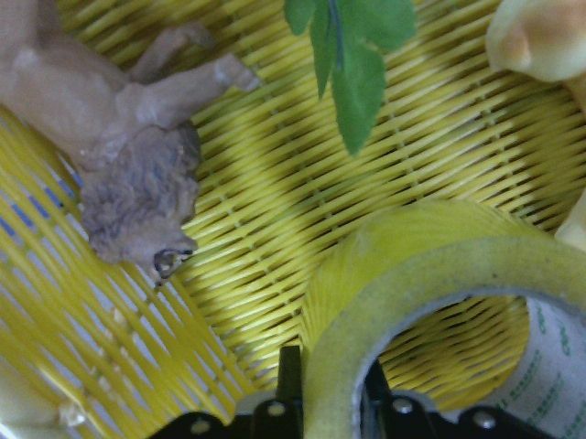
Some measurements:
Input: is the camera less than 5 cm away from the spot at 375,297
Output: no
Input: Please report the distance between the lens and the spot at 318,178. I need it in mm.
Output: Looks like 162 mm.
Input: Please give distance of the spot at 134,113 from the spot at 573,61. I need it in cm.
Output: 12.9 cm or so.
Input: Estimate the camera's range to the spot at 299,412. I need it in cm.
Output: 12.2 cm or so.
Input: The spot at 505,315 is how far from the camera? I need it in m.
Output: Somewhere near 0.197 m.
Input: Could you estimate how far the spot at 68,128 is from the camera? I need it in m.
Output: I'd say 0.116 m.
